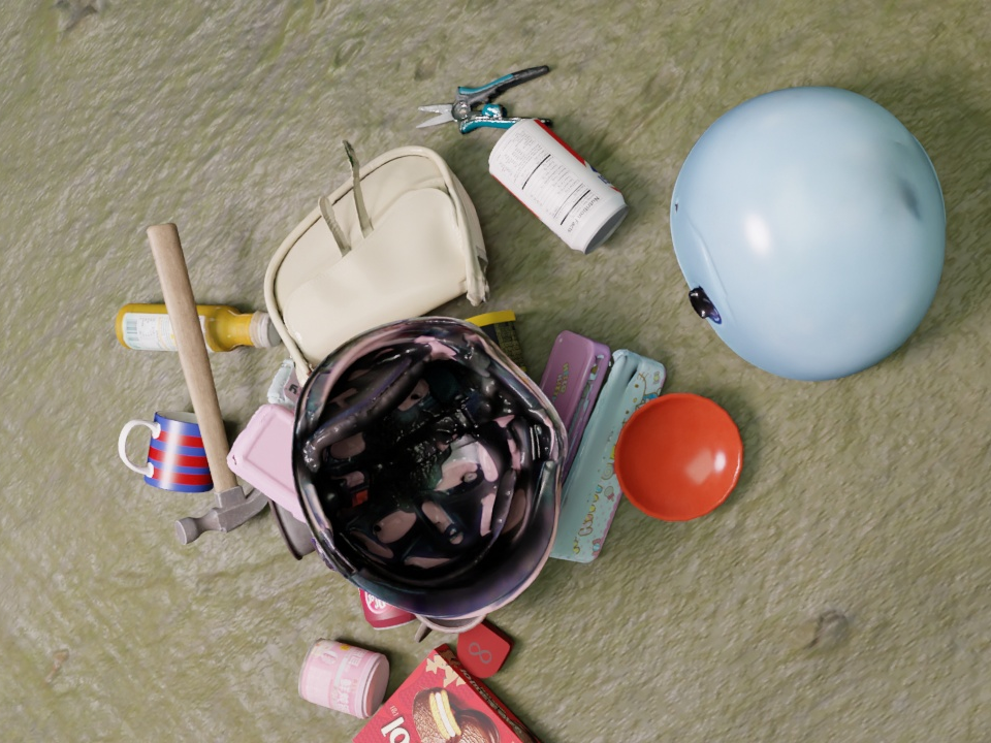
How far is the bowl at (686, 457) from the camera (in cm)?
89.7
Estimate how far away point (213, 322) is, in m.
1.024
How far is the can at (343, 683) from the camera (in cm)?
99.7
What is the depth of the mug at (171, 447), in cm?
103.3
